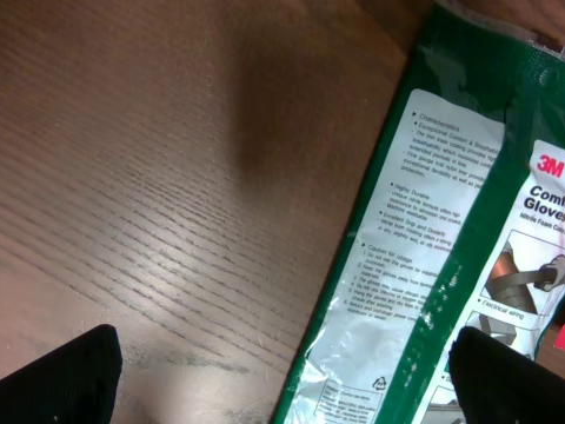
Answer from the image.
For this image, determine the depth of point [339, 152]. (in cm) about 19.6 centimetres
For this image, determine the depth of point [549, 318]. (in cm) about 20.9 centimetres
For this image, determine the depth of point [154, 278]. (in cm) about 20.5 centimetres
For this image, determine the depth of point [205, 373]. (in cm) about 21.9 centimetres
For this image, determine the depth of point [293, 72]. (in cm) about 18.7 centimetres
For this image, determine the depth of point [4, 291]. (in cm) about 20.3 centimetres
